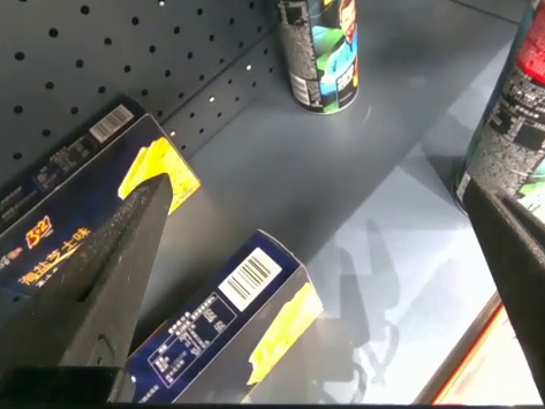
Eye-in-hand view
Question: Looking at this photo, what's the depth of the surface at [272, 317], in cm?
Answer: 22.1 centimeters

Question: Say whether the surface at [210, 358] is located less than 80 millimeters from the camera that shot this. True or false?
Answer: false

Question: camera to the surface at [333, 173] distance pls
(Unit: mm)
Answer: 353 millimeters

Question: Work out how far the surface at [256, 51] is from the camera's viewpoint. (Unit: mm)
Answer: 386 millimeters

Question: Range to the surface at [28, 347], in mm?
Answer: 67 millimeters

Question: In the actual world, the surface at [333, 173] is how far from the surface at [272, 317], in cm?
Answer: 17.3 centimeters

